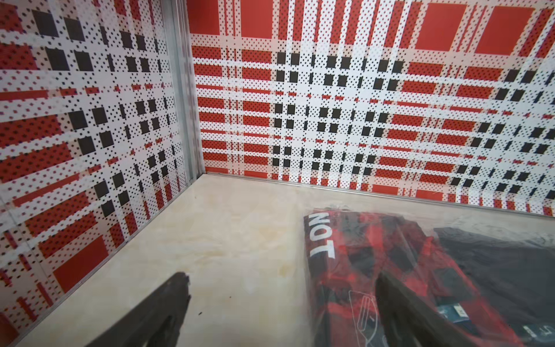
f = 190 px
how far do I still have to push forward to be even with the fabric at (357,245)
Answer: About 14.0 centimeters.
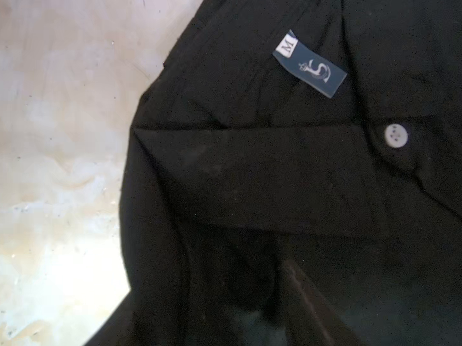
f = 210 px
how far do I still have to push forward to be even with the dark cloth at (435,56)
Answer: About 7.1 centimeters.
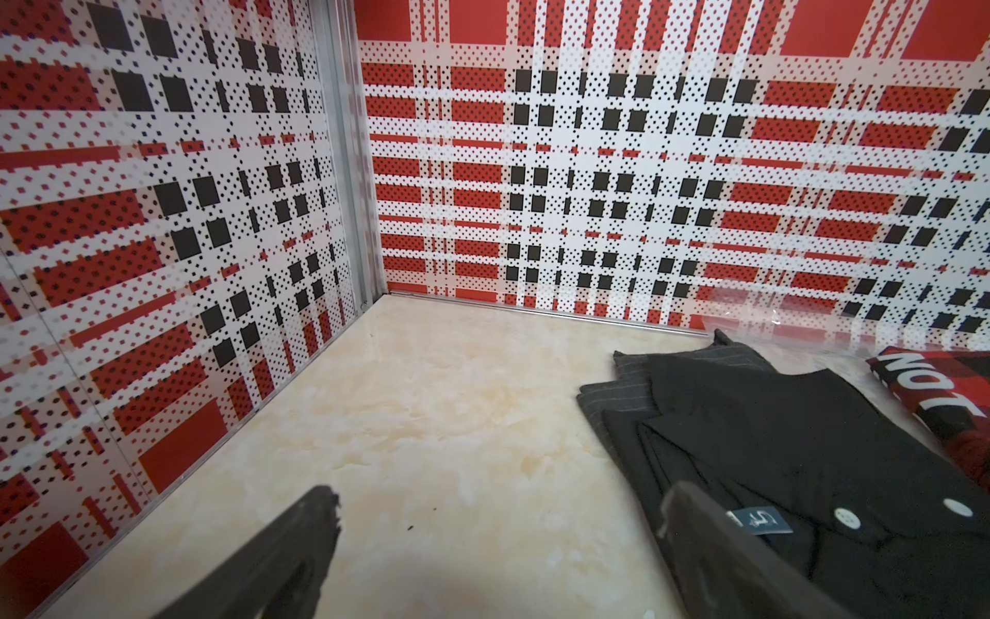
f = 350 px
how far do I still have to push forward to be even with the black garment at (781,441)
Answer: About 13.3 centimeters.
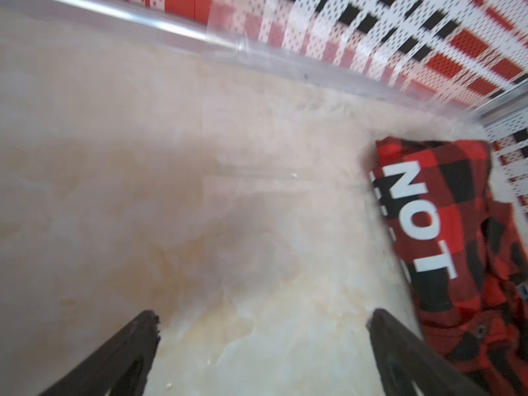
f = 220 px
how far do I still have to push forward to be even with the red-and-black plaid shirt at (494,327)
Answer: About 6.8 centimeters.
